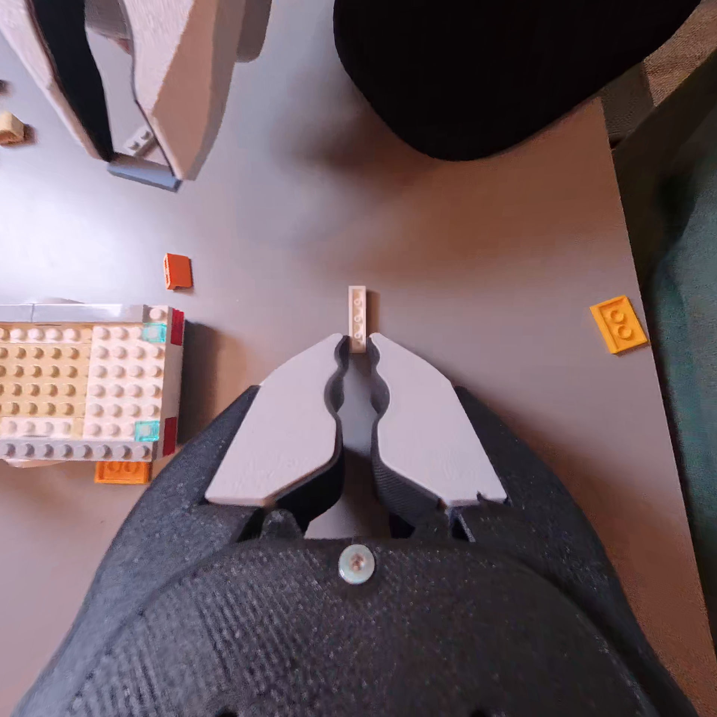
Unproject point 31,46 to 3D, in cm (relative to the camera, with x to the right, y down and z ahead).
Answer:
(-8.7, -8.3, 8.0)

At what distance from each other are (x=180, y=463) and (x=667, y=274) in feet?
0.67

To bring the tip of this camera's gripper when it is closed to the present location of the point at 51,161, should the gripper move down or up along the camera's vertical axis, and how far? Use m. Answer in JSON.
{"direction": "up", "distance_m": 0.097}

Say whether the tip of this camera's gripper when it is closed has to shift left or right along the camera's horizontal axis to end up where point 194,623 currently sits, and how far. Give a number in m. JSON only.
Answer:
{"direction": "left", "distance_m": 0.023}

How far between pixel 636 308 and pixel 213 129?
191 millimetres

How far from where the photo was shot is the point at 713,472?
124 millimetres

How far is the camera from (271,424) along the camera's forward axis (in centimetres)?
8.1

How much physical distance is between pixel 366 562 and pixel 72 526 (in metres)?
0.17

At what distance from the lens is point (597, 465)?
0.453 ft

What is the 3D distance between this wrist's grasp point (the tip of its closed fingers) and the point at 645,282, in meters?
0.14

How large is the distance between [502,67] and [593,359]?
0.464ft

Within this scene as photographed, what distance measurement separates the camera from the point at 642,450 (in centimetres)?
13.8

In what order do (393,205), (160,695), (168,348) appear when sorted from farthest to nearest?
(393,205) > (168,348) > (160,695)

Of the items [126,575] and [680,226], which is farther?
[680,226]

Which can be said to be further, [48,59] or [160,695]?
[48,59]

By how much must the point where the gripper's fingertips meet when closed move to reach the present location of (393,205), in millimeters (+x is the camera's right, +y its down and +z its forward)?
(18, -69, 10)

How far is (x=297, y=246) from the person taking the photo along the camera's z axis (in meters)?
0.15

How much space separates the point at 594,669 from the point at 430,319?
124 mm

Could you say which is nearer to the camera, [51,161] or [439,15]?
[439,15]

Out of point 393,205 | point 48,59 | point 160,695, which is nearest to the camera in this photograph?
point 160,695

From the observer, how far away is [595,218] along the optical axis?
14.9cm

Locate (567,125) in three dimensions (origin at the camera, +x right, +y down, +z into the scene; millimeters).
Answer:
(107, -120, 154)

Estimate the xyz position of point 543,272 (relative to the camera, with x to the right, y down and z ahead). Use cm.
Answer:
(9.1, -4.2, 14.8)

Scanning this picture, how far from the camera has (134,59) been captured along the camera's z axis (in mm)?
78

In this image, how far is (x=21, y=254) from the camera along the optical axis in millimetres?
157

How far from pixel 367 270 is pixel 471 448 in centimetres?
10.4

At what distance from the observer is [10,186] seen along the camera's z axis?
161 millimetres
